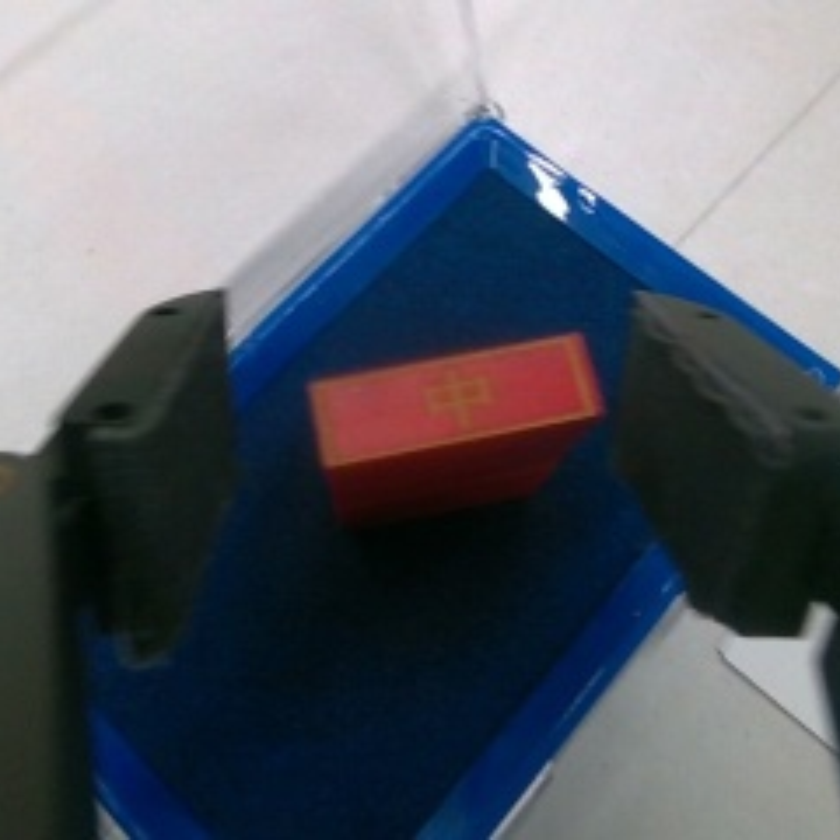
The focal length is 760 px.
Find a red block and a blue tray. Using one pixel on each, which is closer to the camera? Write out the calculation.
Red block: pixel (456, 421), depth ≈ 8.9 cm
Blue tray: pixel (404, 701), depth ≈ 11.6 cm
Compare the depths: 8.9 < 11.6
Closer to the camera: red block
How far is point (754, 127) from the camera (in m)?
0.166
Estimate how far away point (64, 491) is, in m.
0.074
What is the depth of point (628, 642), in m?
0.119
